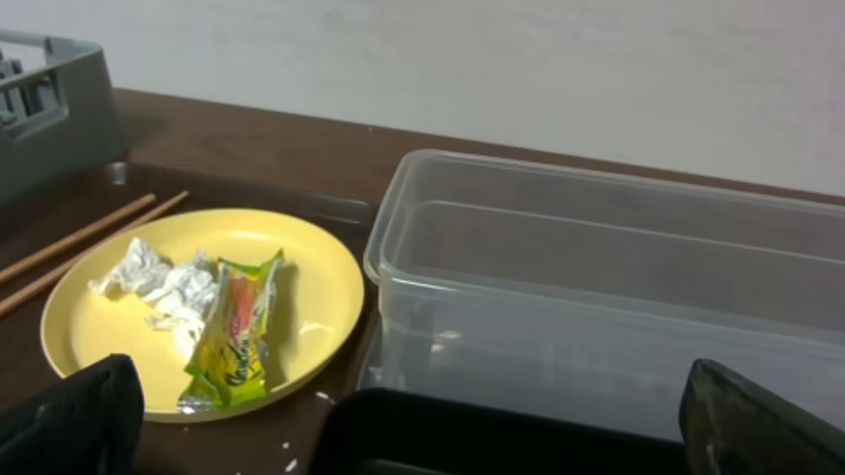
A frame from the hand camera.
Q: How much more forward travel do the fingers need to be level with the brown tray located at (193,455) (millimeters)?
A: 115 mm.
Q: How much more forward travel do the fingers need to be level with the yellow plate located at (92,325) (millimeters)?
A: 192 mm.
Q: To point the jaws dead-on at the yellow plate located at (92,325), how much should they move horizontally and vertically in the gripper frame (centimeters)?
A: 19 cm to the left; 13 cm down.
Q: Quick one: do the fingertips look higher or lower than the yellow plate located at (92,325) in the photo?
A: Lower.
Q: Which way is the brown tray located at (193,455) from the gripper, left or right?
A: Left.
